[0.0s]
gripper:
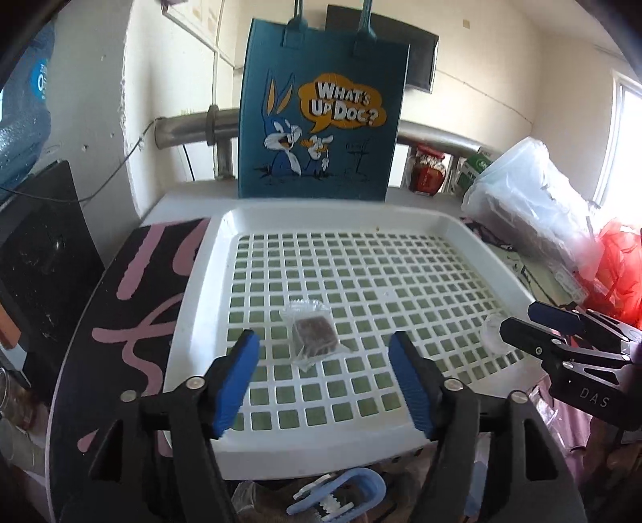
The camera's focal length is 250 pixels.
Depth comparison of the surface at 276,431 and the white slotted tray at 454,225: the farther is the white slotted tray at 454,225.
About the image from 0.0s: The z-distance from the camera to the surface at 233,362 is 8.8 cm.
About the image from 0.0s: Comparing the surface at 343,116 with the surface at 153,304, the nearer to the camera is the surface at 153,304.
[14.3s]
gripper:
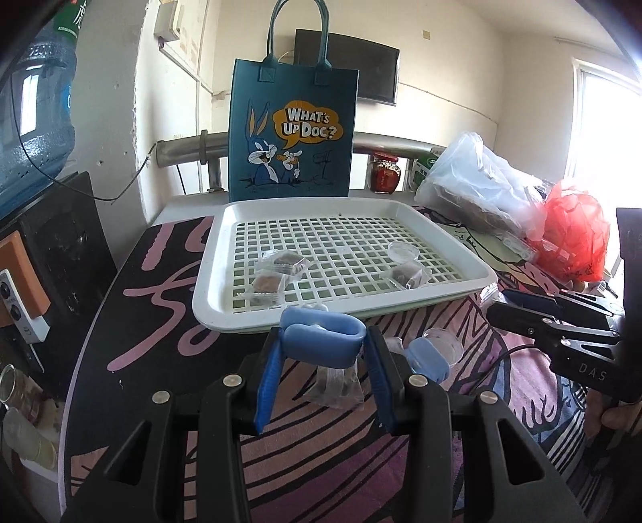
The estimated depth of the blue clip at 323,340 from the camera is 10.8 cm.
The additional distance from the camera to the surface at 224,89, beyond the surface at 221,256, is 88.4 cm.
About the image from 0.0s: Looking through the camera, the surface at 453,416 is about 5.9 cm away.
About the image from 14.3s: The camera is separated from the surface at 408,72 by 135.1 cm.
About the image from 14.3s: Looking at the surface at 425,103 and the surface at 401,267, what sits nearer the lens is the surface at 401,267.
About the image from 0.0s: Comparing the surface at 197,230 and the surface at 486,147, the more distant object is the surface at 486,147.
